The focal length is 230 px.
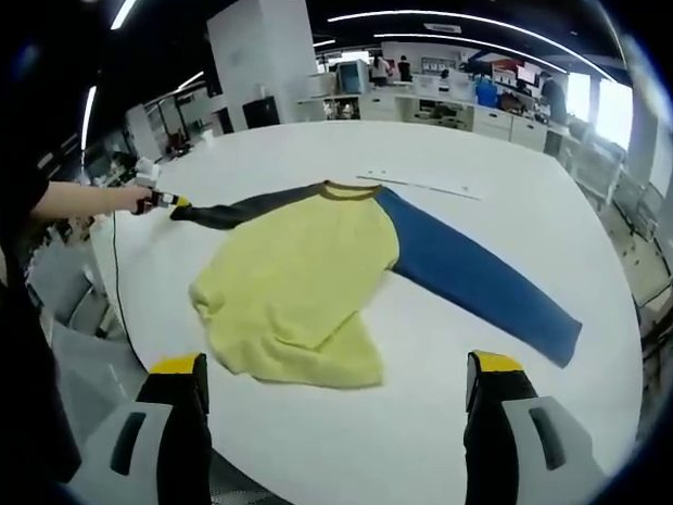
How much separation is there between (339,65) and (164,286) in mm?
2602

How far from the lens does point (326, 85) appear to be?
212.4 centimetres

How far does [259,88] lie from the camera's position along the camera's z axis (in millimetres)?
2260

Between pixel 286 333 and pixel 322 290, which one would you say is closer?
pixel 286 333

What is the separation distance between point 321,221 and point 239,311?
21.0cm

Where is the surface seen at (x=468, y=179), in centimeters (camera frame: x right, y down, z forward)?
(31.7, -17.6, 46.9)

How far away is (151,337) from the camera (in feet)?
0.880

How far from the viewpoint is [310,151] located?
2.306ft

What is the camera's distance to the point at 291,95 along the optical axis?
2.424 meters

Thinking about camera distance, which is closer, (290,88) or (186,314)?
(186,314)

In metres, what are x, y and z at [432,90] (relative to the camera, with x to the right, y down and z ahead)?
(0.923, -1.566, 1.672)

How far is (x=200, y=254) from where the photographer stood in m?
0.400

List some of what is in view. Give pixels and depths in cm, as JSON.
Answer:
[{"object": "blue sleeve", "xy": [473, 277], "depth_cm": 27.7}, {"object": "dark grey sleeve", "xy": [239, 209], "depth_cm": 47.9}, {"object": "thin pale strip", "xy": [424, 187], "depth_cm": 45.8}, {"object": "large white round table", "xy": [471, 228], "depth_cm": 34.8}, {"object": "yellow long-sleeved shirt", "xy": [300, 286], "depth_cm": 30.7}]

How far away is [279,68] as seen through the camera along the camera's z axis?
82.80 inches

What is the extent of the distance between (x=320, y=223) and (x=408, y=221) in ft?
0.502

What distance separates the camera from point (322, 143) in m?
0.751

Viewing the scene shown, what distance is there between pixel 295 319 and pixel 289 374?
0.228ft

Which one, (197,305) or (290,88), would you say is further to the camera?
(290,88)
